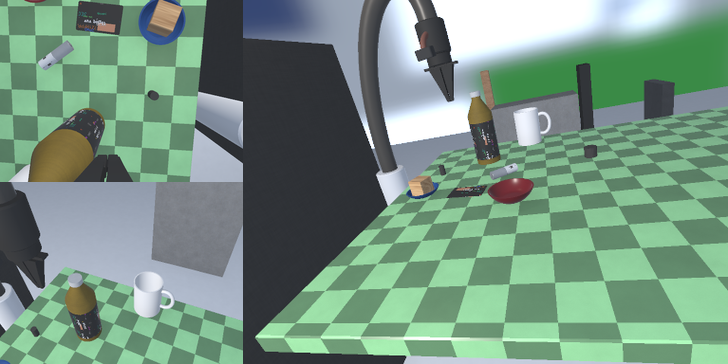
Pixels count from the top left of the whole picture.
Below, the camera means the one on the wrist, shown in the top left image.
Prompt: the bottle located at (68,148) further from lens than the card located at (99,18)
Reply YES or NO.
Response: NO.

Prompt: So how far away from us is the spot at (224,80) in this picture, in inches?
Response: I'd say 27.1in.

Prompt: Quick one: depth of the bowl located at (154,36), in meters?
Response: The bowl located at (154,36) sits about 0.283m away.

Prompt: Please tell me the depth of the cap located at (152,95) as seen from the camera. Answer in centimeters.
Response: 27.1cm, roughly.

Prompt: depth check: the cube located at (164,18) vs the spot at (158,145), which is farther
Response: I'd go with the spot at (158,145).

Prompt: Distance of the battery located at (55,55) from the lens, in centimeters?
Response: I'd estimate 27.2cm.

